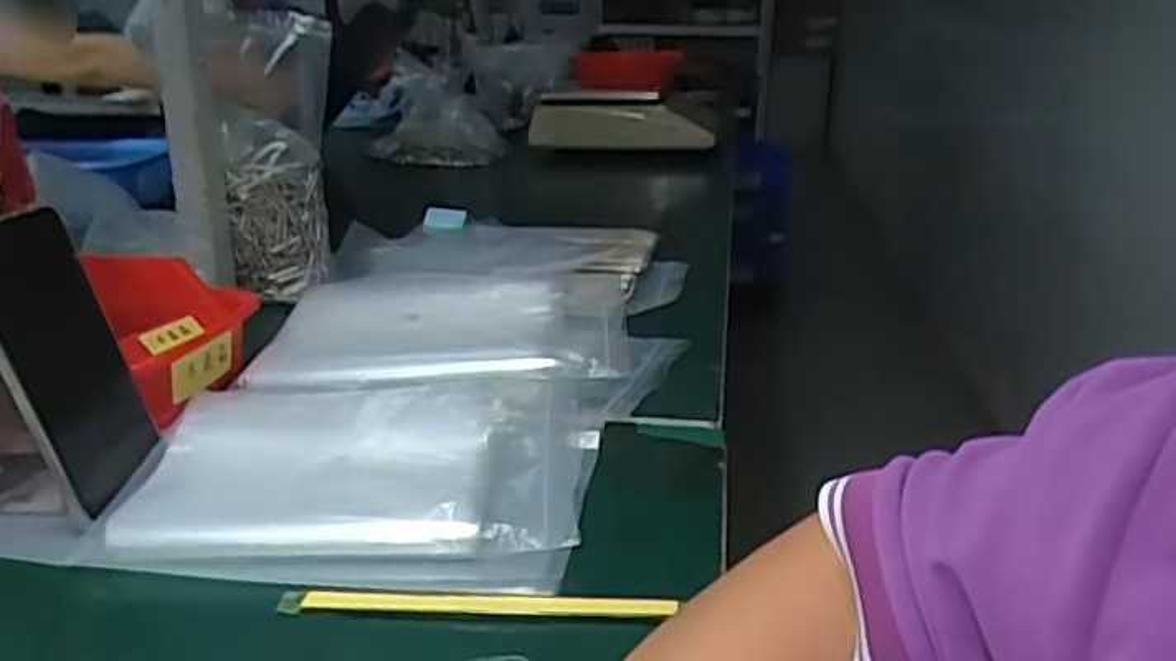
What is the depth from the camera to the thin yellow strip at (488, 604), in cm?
43.4
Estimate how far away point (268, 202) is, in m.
0.793
